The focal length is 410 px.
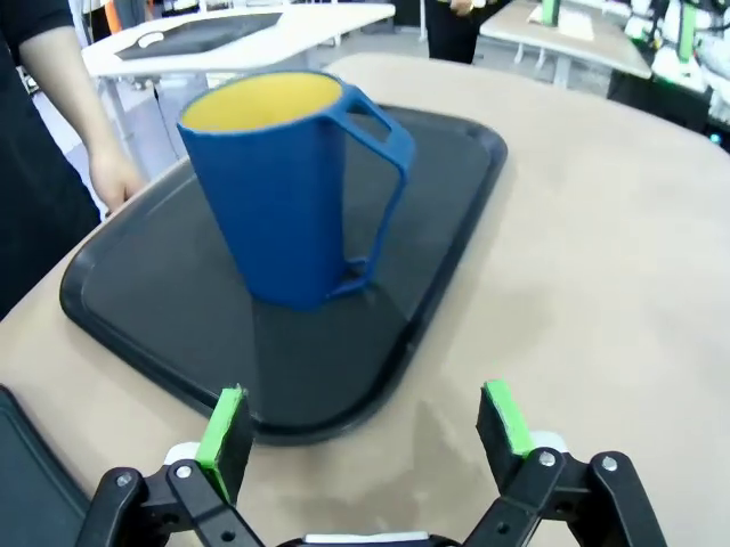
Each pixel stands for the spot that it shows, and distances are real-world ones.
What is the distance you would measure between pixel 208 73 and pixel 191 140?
26.89 inches

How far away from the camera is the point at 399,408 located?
19.6cm

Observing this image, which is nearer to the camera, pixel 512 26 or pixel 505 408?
pixel 505 408

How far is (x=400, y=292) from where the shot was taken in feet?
0.799

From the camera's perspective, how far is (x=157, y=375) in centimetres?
20.2

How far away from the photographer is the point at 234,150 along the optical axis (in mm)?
156

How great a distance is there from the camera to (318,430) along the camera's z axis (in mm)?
183

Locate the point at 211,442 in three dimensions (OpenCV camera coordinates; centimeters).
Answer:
(-4.1, 4.3, 9.9)

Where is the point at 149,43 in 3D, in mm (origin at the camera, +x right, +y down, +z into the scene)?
(-568, -630, 864)

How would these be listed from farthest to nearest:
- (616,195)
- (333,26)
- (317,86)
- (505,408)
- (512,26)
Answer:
(512,26)
(333,26)
(616,195)
(317,86)
(505,408)

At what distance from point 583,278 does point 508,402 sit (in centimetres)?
17.1

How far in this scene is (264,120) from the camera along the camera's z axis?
20.5 cm

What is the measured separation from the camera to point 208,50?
73.5cm

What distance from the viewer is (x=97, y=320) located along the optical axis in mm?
237

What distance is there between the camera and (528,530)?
6.7 centimetres

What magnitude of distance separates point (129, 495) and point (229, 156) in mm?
131

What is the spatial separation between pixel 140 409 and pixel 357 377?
0.401 feet

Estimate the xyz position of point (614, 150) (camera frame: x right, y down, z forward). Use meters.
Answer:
(0.269, -0.140, 0.372)

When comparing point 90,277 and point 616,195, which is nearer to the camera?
point 90,277

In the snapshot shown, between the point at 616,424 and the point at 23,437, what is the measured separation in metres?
0.340

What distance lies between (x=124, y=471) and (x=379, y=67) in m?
0.590

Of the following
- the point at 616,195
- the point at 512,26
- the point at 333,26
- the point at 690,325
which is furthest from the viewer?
the point at 512,26

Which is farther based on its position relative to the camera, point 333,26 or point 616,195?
point 333,26
